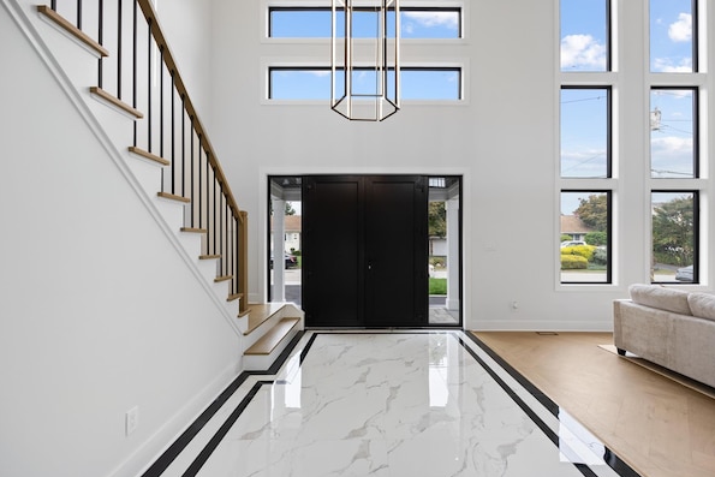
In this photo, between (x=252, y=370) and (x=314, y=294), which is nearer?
(x=252, y=370)

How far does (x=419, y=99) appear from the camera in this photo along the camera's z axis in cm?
539

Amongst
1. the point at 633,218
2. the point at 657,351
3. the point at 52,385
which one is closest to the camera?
the point at 52,385

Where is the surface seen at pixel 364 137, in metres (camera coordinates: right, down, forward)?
(0.11, -1.50, 5.41)

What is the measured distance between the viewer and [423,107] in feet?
17.7

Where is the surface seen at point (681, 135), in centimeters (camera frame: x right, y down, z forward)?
(497, -158, 546)

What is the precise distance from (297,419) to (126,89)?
137 inches

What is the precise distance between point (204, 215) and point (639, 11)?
6959 mm

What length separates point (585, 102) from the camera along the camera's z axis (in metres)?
5.53

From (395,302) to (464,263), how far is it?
1.17m

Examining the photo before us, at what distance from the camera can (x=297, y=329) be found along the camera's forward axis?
516 cm

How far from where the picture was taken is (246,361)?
11.8 ft

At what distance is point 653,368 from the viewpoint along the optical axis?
3669 millimetres

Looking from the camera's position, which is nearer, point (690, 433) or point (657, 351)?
point (690, 433)

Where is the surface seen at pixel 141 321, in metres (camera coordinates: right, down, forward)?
(-1.19, 0.46, 2.05)

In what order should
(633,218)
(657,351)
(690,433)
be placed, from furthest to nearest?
(633,218)
(657,351)
(690,433)

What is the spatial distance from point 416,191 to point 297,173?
1.80 m

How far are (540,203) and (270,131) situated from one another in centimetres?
413

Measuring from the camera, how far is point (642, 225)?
5.30 m

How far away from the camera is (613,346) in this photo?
4.47 m

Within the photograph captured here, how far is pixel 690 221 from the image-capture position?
5441mm

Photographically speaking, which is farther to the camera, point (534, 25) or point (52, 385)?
point (534, 25)

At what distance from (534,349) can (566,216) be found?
7.28 ft
